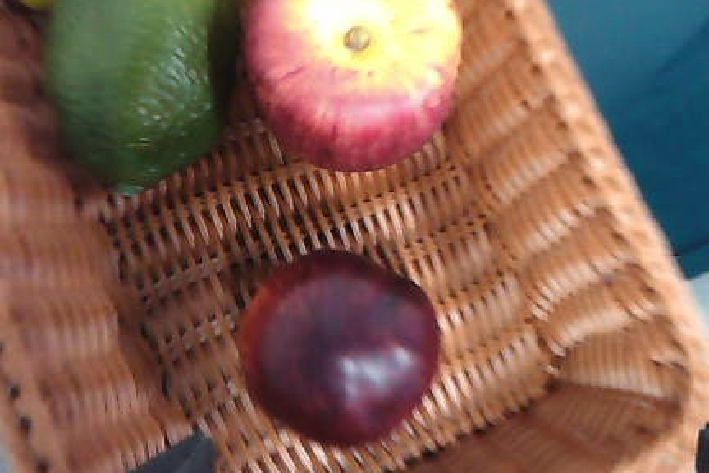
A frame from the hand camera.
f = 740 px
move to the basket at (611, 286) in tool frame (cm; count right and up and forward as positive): (+5.1, -2.2, +12.9)
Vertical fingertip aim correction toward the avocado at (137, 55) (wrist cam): up
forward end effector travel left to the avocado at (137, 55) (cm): 12.7
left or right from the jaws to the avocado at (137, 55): left
